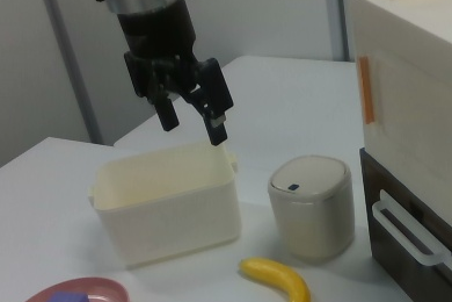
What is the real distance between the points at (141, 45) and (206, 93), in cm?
8.5
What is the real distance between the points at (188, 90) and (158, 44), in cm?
6.6
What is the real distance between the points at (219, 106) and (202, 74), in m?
0.042
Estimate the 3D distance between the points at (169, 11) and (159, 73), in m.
0.082
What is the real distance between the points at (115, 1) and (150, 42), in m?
0.053
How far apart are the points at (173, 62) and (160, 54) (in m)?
0.023
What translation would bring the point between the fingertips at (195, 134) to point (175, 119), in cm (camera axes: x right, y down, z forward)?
-3.0, -2.2, 2.6
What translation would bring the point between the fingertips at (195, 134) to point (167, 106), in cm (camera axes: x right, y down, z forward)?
-3.7, -3.6, 1.1
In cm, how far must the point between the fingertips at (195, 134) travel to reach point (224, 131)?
5.7
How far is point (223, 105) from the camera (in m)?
0.788
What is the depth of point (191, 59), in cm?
78.4
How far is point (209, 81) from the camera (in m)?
0.768
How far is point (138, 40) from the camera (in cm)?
75.5
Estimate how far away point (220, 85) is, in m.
0.780
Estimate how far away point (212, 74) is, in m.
0.770
